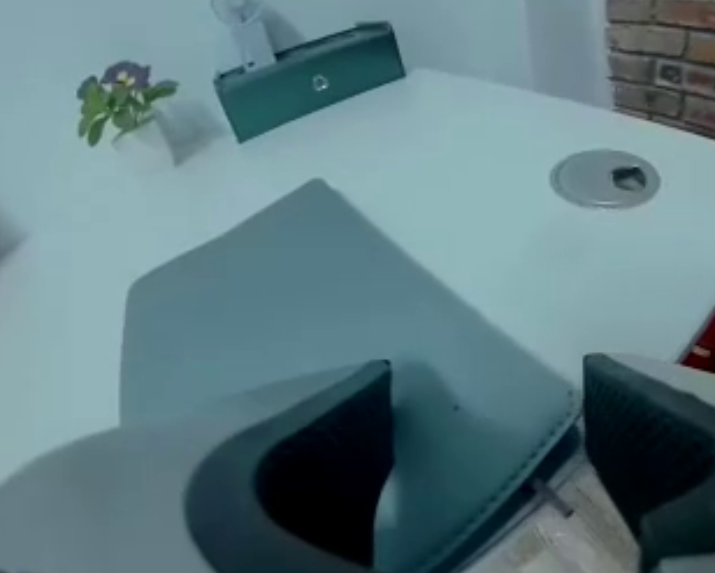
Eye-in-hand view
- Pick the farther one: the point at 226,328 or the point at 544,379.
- the point at 226,328
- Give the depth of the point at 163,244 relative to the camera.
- 29.7 centimetres
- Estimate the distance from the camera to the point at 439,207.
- 19.7 centimetres
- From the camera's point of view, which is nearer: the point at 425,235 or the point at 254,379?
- the point at 254,379
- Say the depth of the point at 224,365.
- 15.4 centimetres
